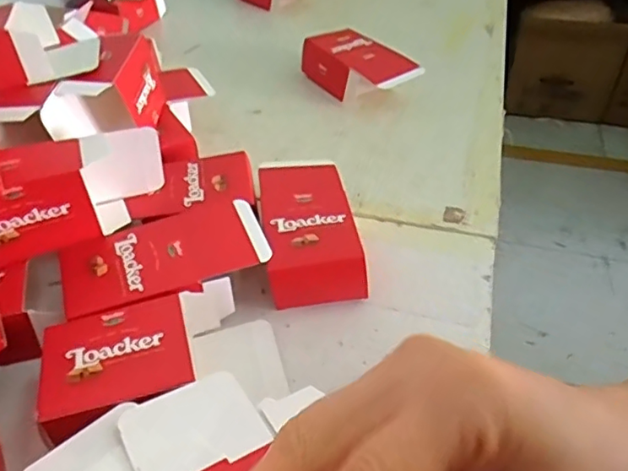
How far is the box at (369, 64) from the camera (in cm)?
76.9
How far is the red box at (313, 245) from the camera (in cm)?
52.8
